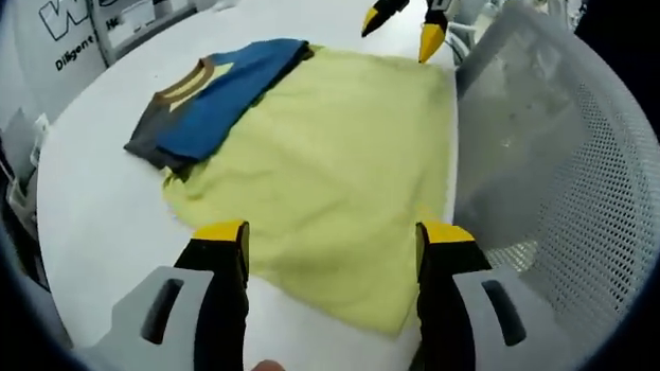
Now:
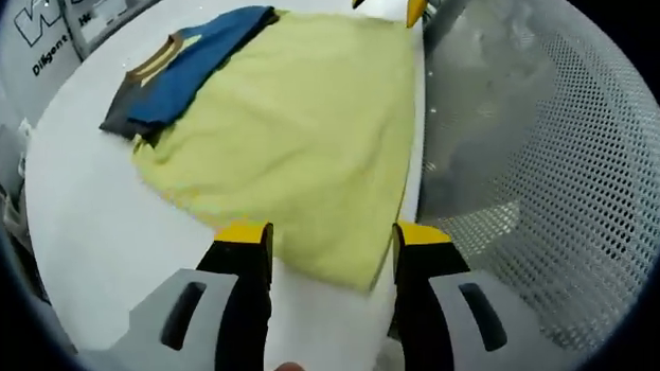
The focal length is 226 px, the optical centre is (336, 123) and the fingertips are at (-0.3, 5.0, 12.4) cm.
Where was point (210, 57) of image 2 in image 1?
[244, 92]
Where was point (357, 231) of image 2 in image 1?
[389, 281]
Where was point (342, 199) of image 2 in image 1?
[377, 252]
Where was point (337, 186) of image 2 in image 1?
[372, 238]
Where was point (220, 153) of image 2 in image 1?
[256, 196]
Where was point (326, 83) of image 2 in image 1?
[363, 131]
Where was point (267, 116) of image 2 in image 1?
[303, 161]
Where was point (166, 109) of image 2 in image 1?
[198, 144]
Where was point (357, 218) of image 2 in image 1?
[389, 270]
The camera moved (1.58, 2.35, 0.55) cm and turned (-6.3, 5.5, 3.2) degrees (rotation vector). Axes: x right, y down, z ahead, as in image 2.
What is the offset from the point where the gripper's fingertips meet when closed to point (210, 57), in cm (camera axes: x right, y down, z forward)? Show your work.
Match in image 1: (244, 92)
Lens distortion: too large to triangulate
Depth ≈ 26.9 cm
Right of the camera ≈ -17.6 cm
Down from the camera ≈ -9.1 cm
From the fingertips = (right, down, depth) − fingertips = (-17.6, -9.1, 26.9) − (-0.3, 5.0, 12.4) = (-17.3, -14.1, 14.5) cm
Between the fingers? no
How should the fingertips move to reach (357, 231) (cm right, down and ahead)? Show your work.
Match in image 1: (389, 281)
Lens distortion: too large to triangulate
Depth ≈ 13.5 cm
Right of the camera ≈ 1.3 cm
Down from the camera ≈ 7.0 cm
From the fingertips = (right, down, depth) − fingertips = (1.3, 7.0, 13.5) − (-0.3, 5.0, 12.4) = (1.6, 2.0, 1.1) cm
Between the fingers? no
